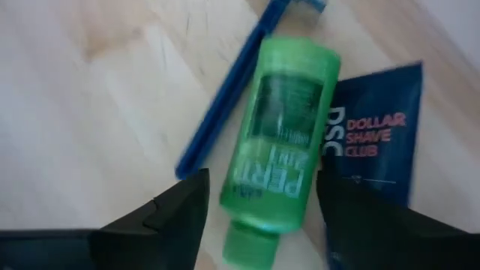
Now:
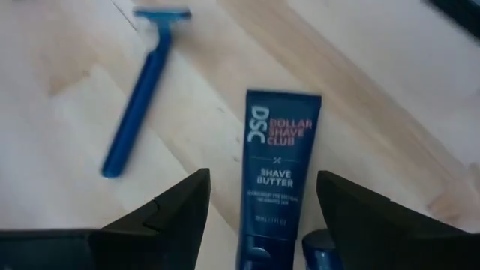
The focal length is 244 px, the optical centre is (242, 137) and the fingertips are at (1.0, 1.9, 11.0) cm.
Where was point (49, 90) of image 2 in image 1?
[84, 48]
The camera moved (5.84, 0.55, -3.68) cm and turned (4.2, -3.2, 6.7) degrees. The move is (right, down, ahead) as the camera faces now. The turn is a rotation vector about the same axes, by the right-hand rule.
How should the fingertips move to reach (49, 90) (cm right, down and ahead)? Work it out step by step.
Match in image 1: (84, 48)
Lens distortion: small
Without the rotation = (84, 48) rotated by (-4.2, 3.2, -6.7) degrees = (98, 87)
Shift in x = 98 − 49 = 49 px
Pixels from centre = 98 − 242 = -144 px
Depth = (focal length × move right − pixels from centre × move ahead) ÷ shift = (244 × 5.84 − (-144) × (-3.68)) ÷ 49 = (1424.96 − 529.92) ÷ 49 = 895.04 ÷ 49 = 18.3 cm
Right of the camera ≈ -14.7 cm
Down from the camera ≈ -3.6 cm
Offset = (right, down, depth) − fingertips = (-14.7, -3.6, 18.3) − (1.0, 1.9, 11.0) = (-15.7, -5.5, 7.3) cm
Between the fingers? no
